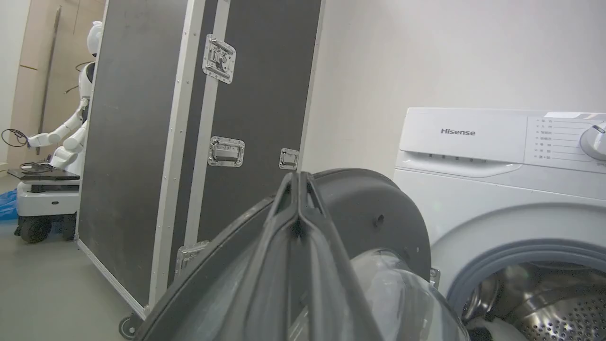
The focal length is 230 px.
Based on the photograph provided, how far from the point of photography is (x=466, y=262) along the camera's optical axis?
405 millimetres

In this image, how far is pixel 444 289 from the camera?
418mm

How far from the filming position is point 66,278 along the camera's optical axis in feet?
3.62

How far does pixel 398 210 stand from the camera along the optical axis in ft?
0.91

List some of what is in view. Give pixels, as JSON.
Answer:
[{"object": "tall black flight case", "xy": [142, 141]}]

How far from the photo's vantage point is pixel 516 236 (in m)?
0.36

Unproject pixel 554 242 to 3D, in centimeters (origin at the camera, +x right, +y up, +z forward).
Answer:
(39.0, -11.8, 33.0)

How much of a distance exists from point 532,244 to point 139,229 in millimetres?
993

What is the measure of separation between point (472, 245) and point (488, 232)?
3.6cm

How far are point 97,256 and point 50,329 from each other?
0.29m

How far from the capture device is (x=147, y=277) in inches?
27.79

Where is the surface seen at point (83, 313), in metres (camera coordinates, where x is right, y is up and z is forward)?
(-0.889, -0.608, 0.897)

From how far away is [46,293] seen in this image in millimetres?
973

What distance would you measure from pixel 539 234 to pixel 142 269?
3.242 feet

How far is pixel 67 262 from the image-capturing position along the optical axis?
1237mm
